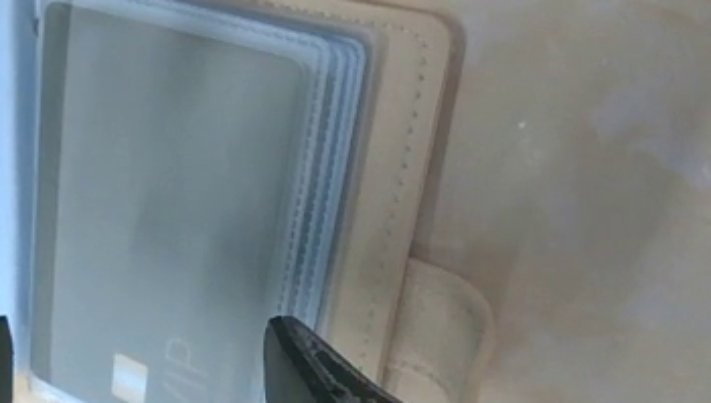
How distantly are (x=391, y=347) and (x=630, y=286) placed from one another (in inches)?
1.64

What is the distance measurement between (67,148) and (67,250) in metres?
0.022

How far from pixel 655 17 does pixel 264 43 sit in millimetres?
58

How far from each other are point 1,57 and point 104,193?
35 mm

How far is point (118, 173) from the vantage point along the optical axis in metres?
0.168

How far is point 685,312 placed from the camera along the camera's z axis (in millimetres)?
142

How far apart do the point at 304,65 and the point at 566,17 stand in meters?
0.040

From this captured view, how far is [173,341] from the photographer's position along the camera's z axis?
6.85 inches

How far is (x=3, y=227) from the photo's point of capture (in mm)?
182

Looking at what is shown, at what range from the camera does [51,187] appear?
6.88 inches

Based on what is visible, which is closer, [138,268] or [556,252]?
[556,252]

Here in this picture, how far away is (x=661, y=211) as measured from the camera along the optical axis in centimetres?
13.9

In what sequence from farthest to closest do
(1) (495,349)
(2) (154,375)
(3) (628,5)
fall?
(2) (154,375) > (1) (495,349) > (3) (628,5)

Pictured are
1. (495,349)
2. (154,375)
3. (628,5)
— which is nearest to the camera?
(628,5)

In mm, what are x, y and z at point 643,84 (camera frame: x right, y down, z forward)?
(39, -16, 135)

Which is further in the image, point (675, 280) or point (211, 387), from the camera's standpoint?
point (211, 387)

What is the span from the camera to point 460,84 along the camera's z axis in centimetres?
14.4

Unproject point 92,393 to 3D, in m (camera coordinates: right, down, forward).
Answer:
(-0.058, 0.043, 0.186)

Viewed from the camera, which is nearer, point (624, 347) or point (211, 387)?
point (624, 347)

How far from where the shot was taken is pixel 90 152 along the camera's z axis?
0.554 feet

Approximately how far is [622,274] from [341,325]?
0.049 meters

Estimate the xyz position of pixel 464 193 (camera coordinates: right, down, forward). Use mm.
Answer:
(17, -1, 149)

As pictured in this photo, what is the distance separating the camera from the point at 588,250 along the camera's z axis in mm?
144
